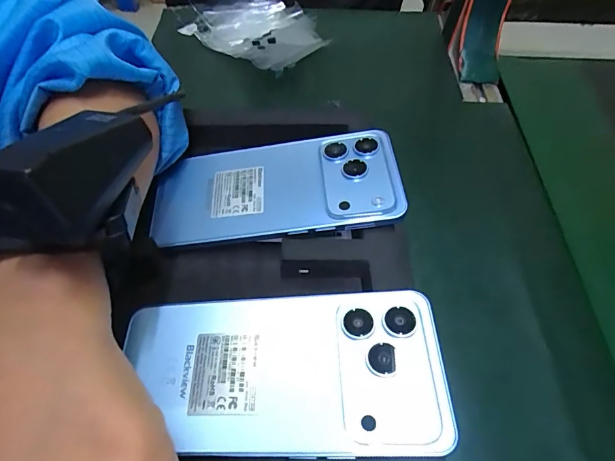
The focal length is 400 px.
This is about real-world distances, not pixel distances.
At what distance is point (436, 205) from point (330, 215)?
14.1 centimetres

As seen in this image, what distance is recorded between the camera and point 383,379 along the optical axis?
18.8 centimetres

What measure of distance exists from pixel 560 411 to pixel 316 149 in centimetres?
23.0

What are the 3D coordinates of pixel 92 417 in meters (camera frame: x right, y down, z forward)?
(-0.070, 0.061, 0.123)

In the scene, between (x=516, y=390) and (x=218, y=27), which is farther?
(x=218, y=27)

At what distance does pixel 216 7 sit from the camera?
0.45 metres

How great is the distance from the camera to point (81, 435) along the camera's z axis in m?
0.12

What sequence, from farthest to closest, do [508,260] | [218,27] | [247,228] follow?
[218,27] → [508,260] → [247,228]

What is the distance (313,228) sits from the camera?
0.795ft

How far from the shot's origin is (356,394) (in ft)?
0.61

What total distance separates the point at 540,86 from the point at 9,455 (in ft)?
1.99

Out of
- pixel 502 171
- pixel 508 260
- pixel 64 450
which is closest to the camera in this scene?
pixel 64 450

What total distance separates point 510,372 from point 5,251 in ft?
0.97

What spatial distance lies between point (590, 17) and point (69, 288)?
0.69 m

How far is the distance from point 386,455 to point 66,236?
0.15 meters

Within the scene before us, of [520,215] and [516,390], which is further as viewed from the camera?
[520,215]

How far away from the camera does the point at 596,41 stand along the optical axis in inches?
23.31

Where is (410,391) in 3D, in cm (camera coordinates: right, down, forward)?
(4.6, 7.3, 18.3)

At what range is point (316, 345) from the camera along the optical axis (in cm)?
20.1

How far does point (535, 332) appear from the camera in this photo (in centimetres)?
29.1

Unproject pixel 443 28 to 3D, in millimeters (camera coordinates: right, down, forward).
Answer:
(162, -243, 489)

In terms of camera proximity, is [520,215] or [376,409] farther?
[520,215]

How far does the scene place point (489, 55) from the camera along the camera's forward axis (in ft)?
1.48
